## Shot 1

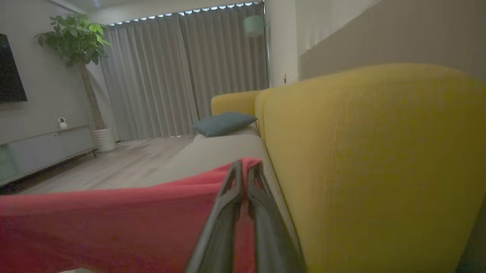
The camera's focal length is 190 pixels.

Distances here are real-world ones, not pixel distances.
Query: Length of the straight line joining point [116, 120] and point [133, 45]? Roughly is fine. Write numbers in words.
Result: one hundred forty-three centimetres
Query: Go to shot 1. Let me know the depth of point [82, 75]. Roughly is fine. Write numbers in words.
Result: two hundred seventy-five centimetres
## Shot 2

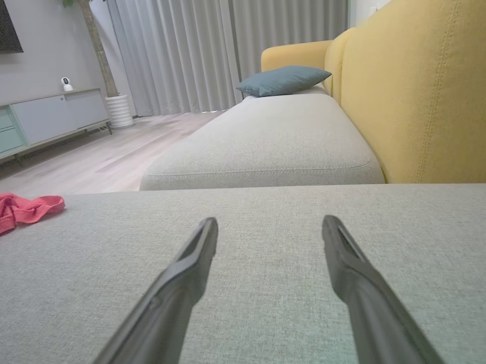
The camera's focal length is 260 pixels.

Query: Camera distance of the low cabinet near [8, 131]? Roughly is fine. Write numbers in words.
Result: two hundred six centimetres
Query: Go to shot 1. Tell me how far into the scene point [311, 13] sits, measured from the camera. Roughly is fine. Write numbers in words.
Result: one hundred thirty-eight centimetres
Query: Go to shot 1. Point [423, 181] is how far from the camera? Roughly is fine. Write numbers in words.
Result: twenty-eight centimetres
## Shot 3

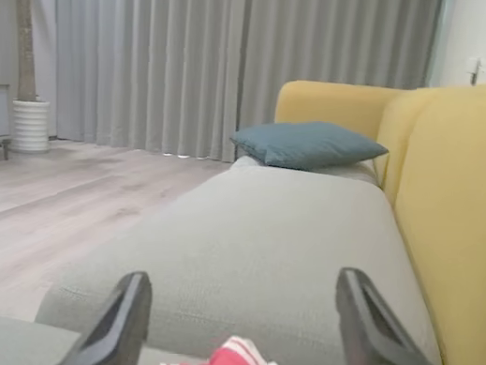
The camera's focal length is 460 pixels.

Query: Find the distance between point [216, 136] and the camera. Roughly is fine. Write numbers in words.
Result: three hundred ninety-two centimetres
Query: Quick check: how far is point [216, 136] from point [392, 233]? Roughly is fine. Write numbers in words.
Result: three hundred centimetres
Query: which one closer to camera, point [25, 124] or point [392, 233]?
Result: point [392, 233]
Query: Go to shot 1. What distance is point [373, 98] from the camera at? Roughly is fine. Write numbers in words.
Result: twenty-eight centimetres
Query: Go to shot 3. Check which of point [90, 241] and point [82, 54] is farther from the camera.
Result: point [82, 54]
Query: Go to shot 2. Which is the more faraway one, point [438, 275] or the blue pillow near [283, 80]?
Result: the blue pillow near [283, 80]
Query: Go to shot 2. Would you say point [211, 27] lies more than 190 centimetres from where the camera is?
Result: yes
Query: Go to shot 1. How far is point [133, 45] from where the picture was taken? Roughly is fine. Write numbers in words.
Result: three hundred twenty-seven centimetres
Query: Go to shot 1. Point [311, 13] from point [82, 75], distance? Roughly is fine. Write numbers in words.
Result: three hundred twenty-six centimetres
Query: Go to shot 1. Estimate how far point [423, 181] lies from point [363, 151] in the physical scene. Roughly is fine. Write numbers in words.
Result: eleven centimetres
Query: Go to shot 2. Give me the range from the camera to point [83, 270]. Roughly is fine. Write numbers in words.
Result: twenty-four centimetres
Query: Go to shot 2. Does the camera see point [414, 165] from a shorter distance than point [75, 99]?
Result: yes
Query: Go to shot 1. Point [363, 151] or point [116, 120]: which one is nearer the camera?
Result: point [363, 151]
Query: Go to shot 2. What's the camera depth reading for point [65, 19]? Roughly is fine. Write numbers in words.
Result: three hundred centimetres
